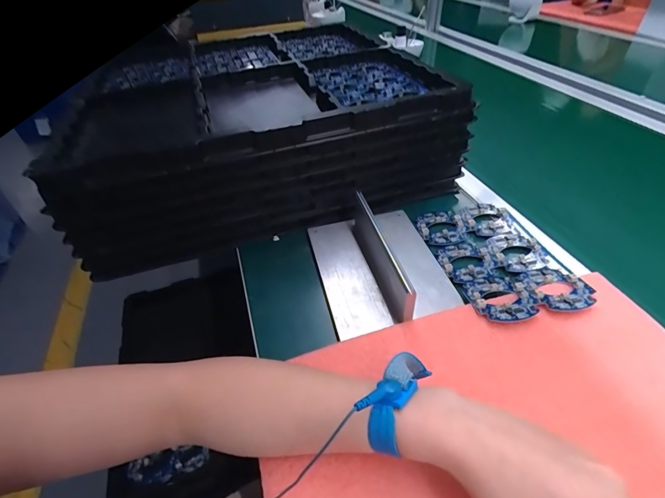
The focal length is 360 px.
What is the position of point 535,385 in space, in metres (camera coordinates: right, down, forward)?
(0.176, 0.118, 0.309)

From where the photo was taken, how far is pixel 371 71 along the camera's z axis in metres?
0.573

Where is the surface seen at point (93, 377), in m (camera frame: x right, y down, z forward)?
(-0.171, 0.092, 0.255)

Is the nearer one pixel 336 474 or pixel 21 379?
pixel 21 379

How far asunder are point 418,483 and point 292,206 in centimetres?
33.5

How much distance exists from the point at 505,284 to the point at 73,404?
0.395 meters

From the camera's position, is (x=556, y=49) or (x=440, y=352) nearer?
(x=440, y=352)

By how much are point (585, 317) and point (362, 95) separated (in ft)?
1.268

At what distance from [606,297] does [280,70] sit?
547 millimetres

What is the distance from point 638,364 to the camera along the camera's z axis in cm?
31.5

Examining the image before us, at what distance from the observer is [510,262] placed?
0.423 m

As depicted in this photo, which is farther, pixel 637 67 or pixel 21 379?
pixel 637 67

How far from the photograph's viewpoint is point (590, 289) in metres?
0.377

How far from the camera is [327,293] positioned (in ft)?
1.372

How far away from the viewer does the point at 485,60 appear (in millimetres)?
1486

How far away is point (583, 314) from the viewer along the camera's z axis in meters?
0.354

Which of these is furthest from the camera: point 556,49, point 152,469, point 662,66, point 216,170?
point 556,49

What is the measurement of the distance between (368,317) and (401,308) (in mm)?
44

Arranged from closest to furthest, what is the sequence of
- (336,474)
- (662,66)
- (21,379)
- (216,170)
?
1. (21,379)
2. (336,474)
3. (216,170)
4. (662,66)

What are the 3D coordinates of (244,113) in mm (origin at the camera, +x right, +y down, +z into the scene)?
(-137, -211, 554)

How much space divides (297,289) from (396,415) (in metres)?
0.225

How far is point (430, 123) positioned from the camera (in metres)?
0.459

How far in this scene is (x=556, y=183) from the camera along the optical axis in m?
1.305
